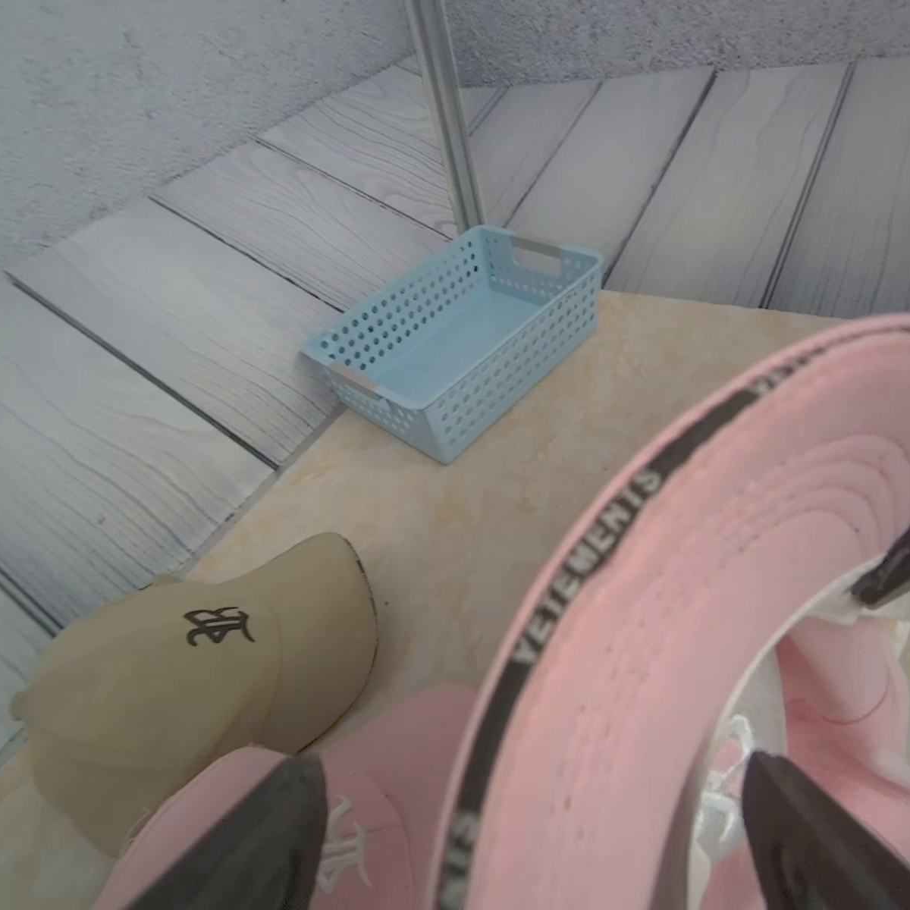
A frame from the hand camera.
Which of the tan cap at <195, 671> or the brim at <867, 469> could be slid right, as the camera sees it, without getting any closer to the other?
the brim
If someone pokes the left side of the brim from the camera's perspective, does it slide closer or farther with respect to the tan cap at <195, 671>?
farther
